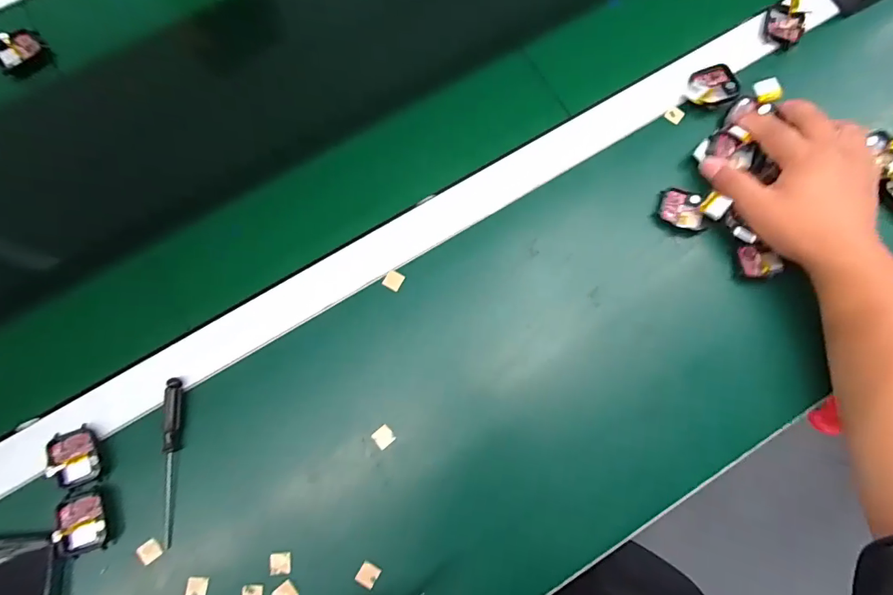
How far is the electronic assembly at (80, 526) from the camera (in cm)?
34.5
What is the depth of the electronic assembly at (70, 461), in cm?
35.4
